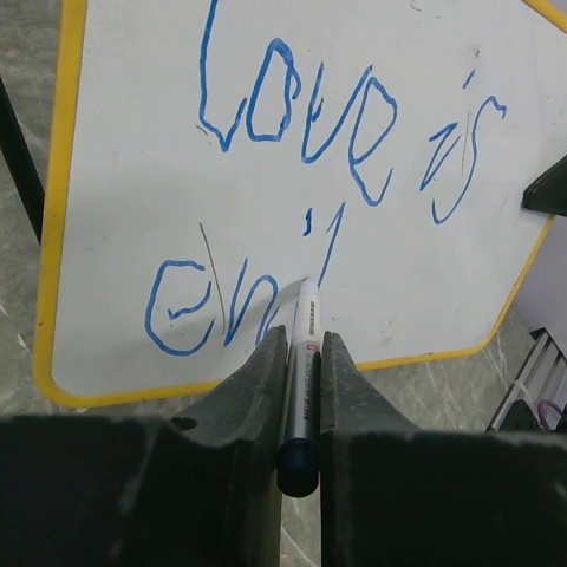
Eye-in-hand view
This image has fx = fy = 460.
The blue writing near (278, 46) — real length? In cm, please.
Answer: 3.1
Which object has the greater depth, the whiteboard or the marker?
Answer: whiteboard
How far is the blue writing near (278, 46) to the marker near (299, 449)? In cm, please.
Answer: 12.1
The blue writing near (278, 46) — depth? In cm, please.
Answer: 14.5
